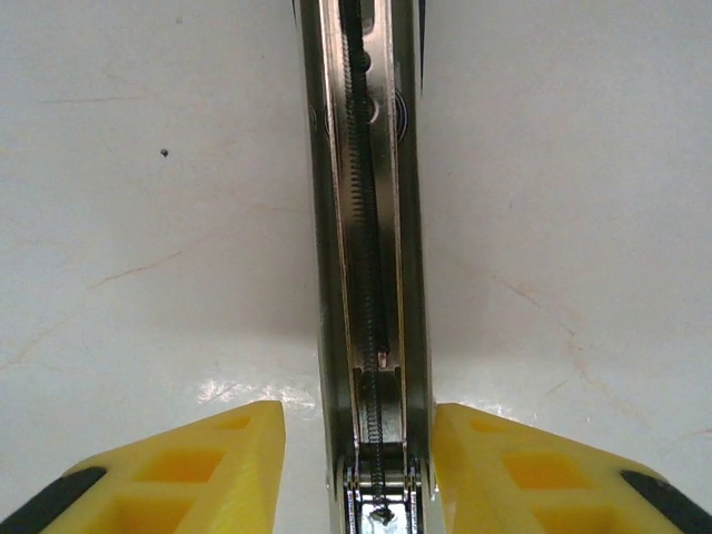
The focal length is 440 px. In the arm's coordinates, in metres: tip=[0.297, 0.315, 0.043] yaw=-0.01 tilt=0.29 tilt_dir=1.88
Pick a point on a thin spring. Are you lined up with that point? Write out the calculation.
Thin spring: at (357, 166)
Going straight down, the gripper lands at: (360, 423)
Gap right in the picture: about -0.001 m
Gap up in the picture: about 0.054 m
Picture right, in the arm's axes = (cos(yaw), sin(yaw)) = (cos(-0.01), sin(-0.01)) = (1.000, -0.010)
Picture up, in the arm's axes = (-sin(yaw), cos(yaw)) = (0.010, 1.000)
Move = gap right * picture right + gap up * picture up = -0.001 * (1.000, -0.010) + 0.054 * (0.010, 1.000) = (0.000, 0.054) m
New position = tip + move = (0.297, 0.315) + (0.000, 0.054) = (0.297, 0.369) m
Distance to move = sqrt(0.000^2 + 0.054^2) = 0.054 m
Lined up (within 0.02 m)? 0.054 >= 0.02, so no
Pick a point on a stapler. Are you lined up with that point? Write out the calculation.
Stapler: at (366, 224)
Going straight down, the gripper lands at: (360, 423)
Gap right in the picture: about 0.002 m
Gap up in the picture: about 0.043 m
Picture right, in the arm's axes = (cos(yaw), sin(yaw)) = (cos(-0.01), sin(-0.01)) = (1.000, -0.010)
Picture up, in the arm's axes = (-sin(yaw), cos(yaw)) = (0.010, 1.000)
Move = gap right * picture right + gap up * picture up = 0.002 * (1.000, -0.010) + 0.043 * (0.010, 1.000) = (0.002, 0.043) m
New position = tip + move = (0.297, 0.315) + (0.002, 0.043) = (0.299, 0.358) m
Distance to move = sqrt(0.002^2 + 0.043^2) = 0.043 m
Lined up (within 0.02 m)? 0.043 >= 0.02, so no
